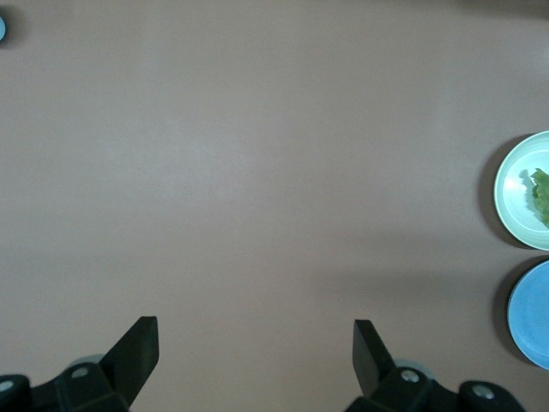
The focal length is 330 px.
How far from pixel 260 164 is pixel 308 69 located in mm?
180

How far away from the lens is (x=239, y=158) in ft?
1.875

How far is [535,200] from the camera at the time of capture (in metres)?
0.549

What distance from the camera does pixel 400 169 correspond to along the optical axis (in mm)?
562

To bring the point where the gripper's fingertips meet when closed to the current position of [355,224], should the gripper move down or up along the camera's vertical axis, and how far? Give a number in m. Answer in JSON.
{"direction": "up", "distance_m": 0.037}

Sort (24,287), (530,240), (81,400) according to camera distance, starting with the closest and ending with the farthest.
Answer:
(81,400), (530,240), (24,287)

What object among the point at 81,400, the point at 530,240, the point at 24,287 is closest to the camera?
the point at 81,400

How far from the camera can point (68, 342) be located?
590mm

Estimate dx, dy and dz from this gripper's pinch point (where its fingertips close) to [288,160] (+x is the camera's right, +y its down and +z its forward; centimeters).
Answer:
(3.0, -14.5, 40.4)

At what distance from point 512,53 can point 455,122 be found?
0.146 m

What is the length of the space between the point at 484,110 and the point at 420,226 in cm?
22.2

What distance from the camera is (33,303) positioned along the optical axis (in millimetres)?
591

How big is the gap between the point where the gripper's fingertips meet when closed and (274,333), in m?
0.439

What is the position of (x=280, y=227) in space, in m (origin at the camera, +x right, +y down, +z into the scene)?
(0.005, 0.030, 0.572)

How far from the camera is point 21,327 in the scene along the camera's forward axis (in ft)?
1.944

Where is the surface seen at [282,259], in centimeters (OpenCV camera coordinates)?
(0.9, 8.6, 57.3)

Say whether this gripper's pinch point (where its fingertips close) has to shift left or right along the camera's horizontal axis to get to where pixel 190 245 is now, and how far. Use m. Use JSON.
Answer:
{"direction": "left", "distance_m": 0.140}

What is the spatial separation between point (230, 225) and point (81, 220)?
0.869 ft

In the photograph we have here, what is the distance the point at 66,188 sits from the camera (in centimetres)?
58.4

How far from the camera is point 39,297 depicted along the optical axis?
590 mm

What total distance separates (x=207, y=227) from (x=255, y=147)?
16.1cm

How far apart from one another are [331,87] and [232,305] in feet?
1.349

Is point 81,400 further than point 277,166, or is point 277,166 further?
point 277,166

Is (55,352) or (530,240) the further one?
(55,352)

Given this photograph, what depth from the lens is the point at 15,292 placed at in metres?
0.592

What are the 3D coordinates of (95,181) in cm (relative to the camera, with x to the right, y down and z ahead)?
(-32.0, -5.0, 58.2)
